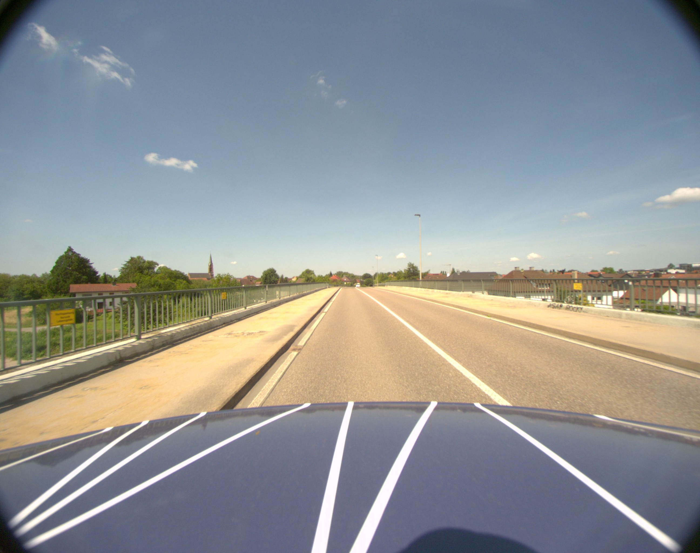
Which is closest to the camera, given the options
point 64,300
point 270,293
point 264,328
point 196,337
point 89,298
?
point 196,337

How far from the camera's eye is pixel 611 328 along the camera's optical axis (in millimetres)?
6391

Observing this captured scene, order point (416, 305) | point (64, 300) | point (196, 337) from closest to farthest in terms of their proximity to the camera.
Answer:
point (196, 337) < point (416, 305) < point (64, 300)

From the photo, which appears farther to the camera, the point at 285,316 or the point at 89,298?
the point at 89,298

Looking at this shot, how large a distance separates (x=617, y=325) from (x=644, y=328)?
1.63ft

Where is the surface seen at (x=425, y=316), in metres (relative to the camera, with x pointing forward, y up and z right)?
(10.09, -1.53, 3.05)

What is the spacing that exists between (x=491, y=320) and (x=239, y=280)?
234 feet

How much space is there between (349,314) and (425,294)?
11284 millimetres

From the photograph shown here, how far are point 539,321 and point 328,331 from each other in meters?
6.52

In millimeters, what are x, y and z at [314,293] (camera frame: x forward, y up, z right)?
(25891, -1540, -3883)

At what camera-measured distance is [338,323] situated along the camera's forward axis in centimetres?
934

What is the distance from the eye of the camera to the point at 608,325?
6.74m

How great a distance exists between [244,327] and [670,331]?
11.2m

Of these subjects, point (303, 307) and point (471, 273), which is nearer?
point (303, 307)

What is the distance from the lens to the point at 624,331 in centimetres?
608

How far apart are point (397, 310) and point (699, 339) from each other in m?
8.63

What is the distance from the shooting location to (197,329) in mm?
6575

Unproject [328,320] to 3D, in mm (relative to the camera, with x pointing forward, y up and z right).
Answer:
(9825, -1665, -902)

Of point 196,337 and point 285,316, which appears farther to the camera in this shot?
point 285,316

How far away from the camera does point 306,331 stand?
7916 millimetres

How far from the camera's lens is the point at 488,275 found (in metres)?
67.2

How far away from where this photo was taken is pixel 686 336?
5378mm

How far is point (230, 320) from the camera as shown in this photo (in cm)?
816
